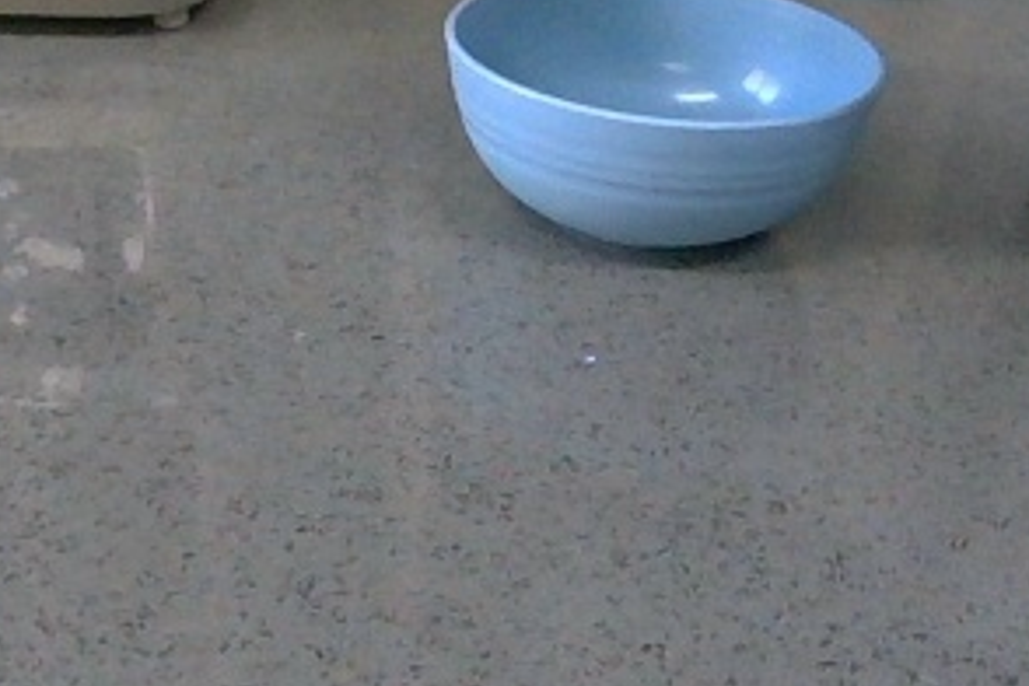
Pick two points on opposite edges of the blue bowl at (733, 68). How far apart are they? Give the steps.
Real size: about 11.4 cm
Edges: (460, 110), (866, 110)
Size in the image = 866 - 460 = 406 px
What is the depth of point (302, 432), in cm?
34.3
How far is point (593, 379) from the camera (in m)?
0.368
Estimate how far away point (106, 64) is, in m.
0.548
